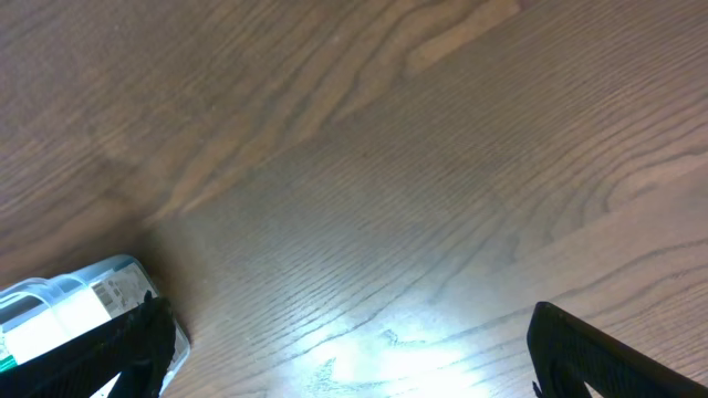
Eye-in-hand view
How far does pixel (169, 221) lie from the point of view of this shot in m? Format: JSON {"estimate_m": 0.312}
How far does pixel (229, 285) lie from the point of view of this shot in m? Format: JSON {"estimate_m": 0.318}
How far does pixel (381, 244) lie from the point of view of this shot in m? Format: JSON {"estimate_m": 0.308}
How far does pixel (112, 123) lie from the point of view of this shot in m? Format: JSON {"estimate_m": 0.301}
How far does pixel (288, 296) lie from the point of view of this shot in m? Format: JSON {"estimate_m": 0.318}
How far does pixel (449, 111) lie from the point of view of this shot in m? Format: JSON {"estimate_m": 0.291}
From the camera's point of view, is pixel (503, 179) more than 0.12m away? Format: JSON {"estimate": true}
